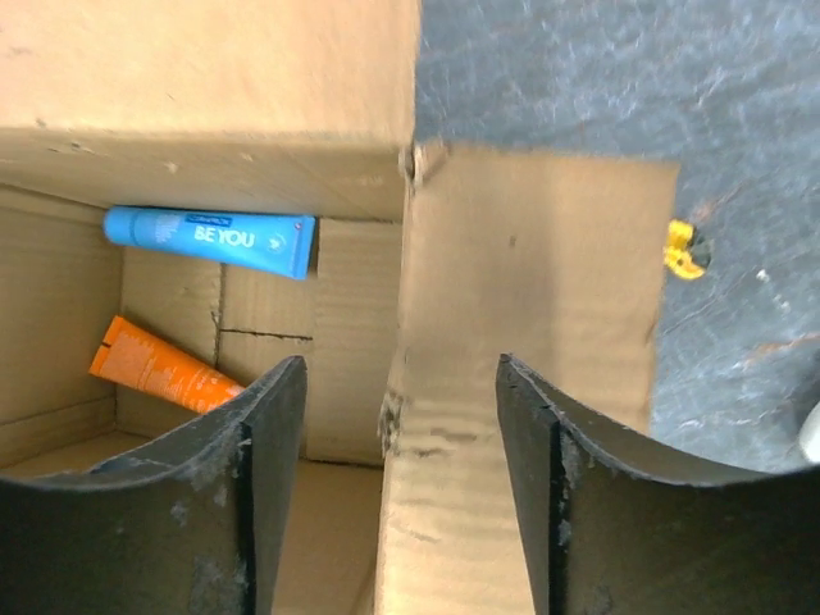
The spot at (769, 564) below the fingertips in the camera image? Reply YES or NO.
YES

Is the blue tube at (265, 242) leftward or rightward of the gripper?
left

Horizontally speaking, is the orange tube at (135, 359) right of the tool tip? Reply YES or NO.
NO

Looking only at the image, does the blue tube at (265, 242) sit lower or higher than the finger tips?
higher

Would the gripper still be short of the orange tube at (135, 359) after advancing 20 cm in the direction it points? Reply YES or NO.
NO

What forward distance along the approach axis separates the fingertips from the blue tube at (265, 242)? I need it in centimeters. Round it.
18 cm

